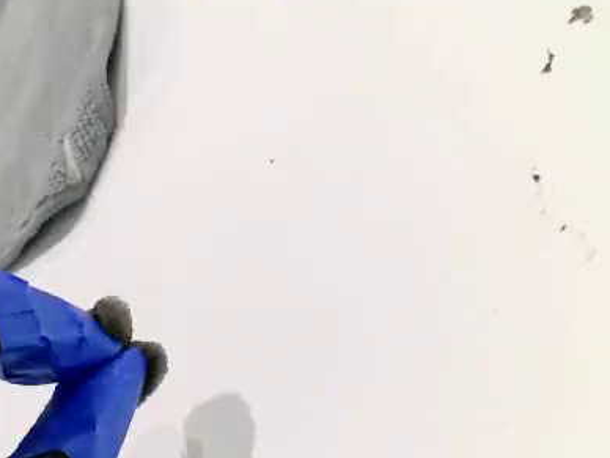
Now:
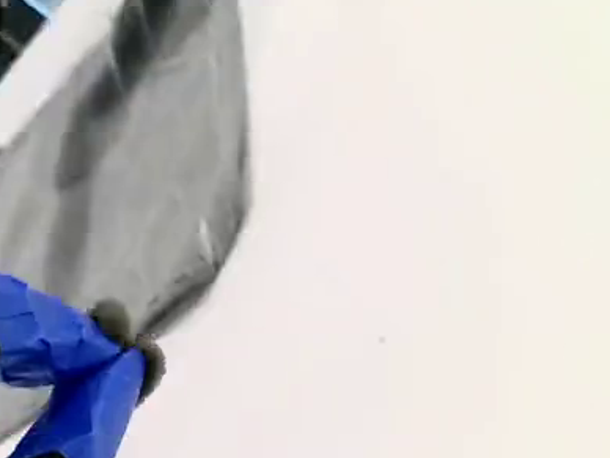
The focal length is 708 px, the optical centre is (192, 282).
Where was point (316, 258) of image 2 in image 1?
[198, 83]
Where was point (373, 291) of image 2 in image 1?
[257, 107]
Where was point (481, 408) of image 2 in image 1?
[373, 211]
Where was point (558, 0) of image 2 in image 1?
out of view
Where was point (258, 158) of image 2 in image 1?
out of view
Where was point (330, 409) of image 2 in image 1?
[219, 245]
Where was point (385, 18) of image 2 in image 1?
out of view
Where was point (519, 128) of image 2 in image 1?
out of view
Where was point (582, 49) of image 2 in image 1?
out of view
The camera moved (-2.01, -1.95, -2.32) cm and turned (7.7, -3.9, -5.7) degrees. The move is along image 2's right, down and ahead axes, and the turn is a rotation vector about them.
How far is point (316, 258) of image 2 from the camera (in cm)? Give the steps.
In image 1: (198, 83)
Lens distortion: small
With the camera's turn undone = (198, 83) rotated by (-7.7, 3.9, 5.7) degrees = (260, 186)
Disparity in y = 186 − 258 = -72 px
Pixels from centre = 186 − 282 = -96 px
Depth = (focal length × move down − pixels from centre × move ahead) ÷ disparity = (708 × (-1.95) − (-96) × (-2.32)) ÷ (-72) = (-1380.6 − 222.72) ÷ (-72) = -1603.32 ÷ (-72) = 22.3 cm
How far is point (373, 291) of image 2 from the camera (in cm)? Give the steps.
In image 1: (257, 107)
Lens distortion: small
With the camera's turn undone = (257, 107) rotated by (-7.7, 3.9, 5.7) degrees = (316, 214)
Disparity in y = 214 − 291 = -77 px
Pixels from centre = 214 − 282 = -68 px
Depth = (focal length × move down − pixels from centre × move ahead) ÷ disparity = (708 × (-1.95) − (-68) × (-2.32)) ÷ (-77) = (-1380.6 − 157.76) ÷ (-77) = -1538.36 ÷ (-77) = 20.0 cm
